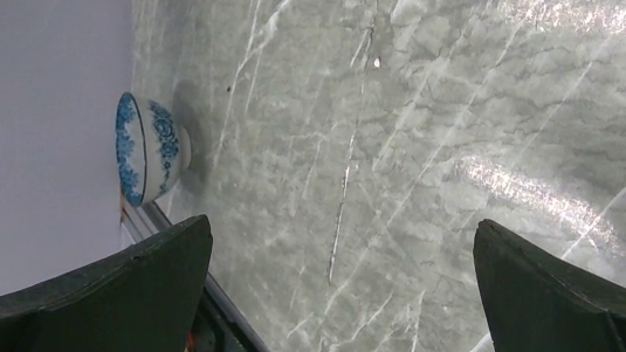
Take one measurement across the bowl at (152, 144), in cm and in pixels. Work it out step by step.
Physical span: about 9.9 cm
Edges: (153, 101), (153, 200)
Span in the image = 200 - 101 = 99 px
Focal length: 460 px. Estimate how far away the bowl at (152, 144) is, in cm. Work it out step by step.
Distance = focal length * physical span / span in the image = 460 * 9.9 / 99 = 46.0 cm
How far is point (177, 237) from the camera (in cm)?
12.3
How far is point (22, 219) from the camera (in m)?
0.663
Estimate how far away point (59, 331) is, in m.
0.075
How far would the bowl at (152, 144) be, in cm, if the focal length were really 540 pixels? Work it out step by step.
Distance = focal length * physical span / span in the image = 540 * 9.9 / 99 = 54.0 cm
